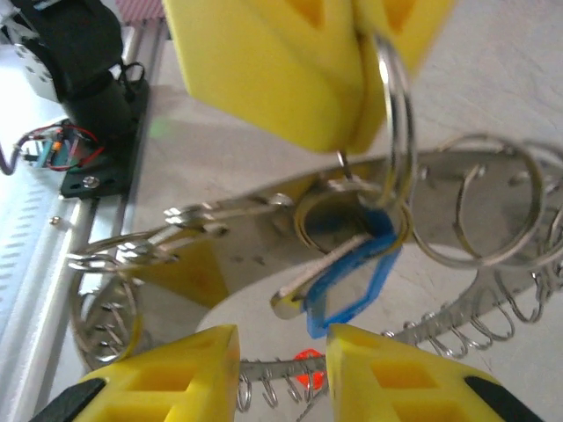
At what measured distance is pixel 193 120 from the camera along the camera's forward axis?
1.343 ft

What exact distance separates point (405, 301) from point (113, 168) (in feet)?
1.000

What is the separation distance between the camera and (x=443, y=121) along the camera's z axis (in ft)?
1.213

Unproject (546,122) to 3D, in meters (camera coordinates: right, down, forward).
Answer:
(0.279, -0.093, 0.355)

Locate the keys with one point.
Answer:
[341,271]

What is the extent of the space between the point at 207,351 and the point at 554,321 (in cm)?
26.4

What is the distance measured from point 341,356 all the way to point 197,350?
0.031 m

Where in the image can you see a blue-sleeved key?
[347,290]

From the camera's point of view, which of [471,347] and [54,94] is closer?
[471,347]

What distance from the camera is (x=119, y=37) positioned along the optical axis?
12.77 inches

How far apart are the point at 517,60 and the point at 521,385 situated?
397 mm

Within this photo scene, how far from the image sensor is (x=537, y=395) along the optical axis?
210 millimetres

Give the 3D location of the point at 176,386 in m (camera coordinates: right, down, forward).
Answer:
(-0.021, 0.036, 0.072)

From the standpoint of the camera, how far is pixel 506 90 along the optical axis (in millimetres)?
393

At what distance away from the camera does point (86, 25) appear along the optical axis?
0.978 feet

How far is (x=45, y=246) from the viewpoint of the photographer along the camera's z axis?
1.027ft

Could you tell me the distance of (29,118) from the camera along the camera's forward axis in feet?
1.465

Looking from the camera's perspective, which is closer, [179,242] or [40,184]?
[179,242]

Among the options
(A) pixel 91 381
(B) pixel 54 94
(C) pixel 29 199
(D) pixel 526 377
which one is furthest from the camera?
(C) pixel 29 199
